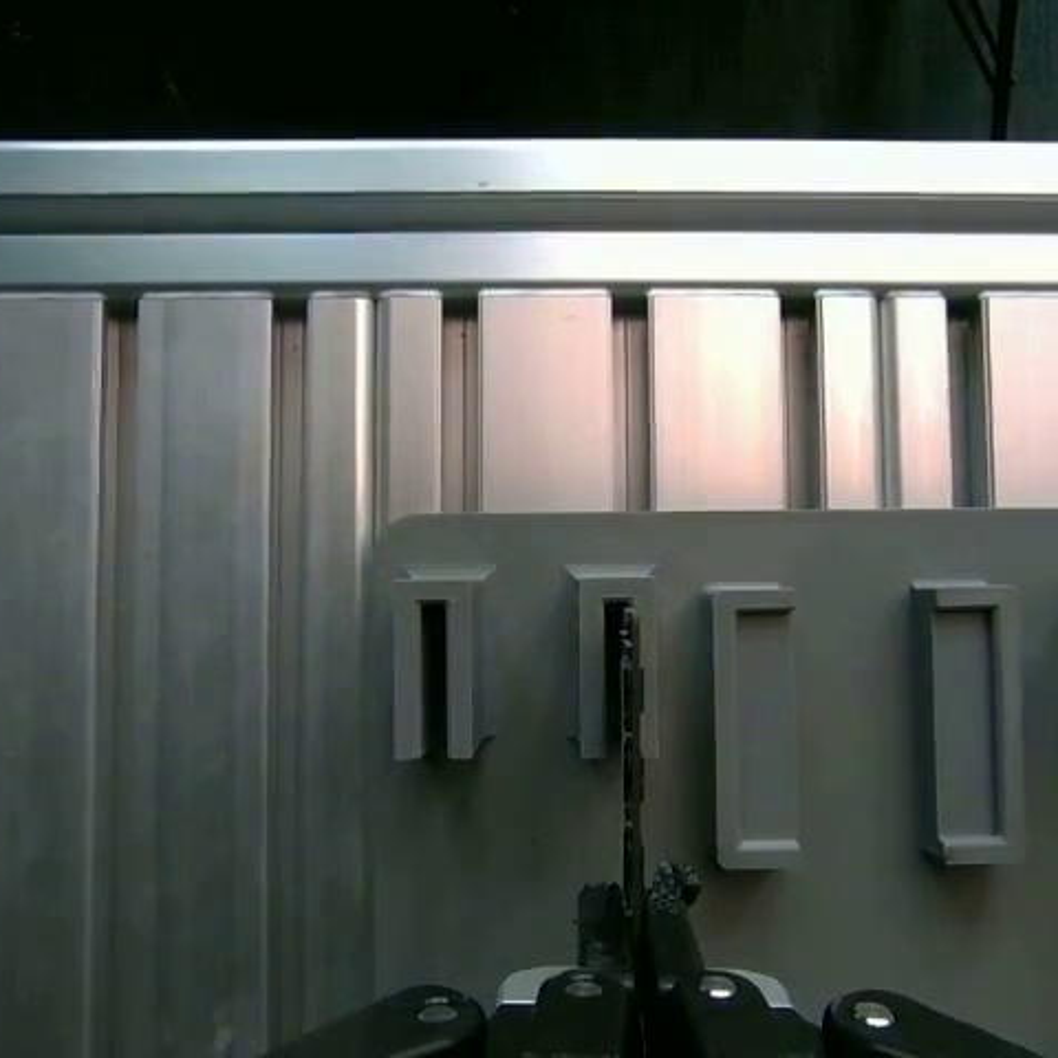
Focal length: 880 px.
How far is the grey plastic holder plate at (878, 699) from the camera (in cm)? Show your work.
Physical span: about 11.0 cm
Edges: (818, 512), (818, 1010)
Apparent span = 1010 - 512 = 498 px
Depth = focal length * physical span / apparent span = 880 * 11.0 / 498 = 19.4 cm
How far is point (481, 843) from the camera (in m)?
0.192
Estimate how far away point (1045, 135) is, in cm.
105.5
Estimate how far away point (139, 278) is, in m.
0.201
